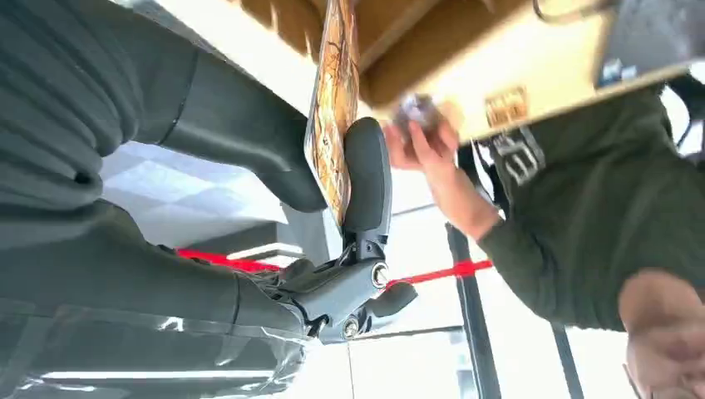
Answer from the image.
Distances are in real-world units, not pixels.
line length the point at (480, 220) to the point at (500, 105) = 31cm
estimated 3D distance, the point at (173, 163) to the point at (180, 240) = 163cm
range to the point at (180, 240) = 352cm
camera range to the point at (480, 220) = 77cm
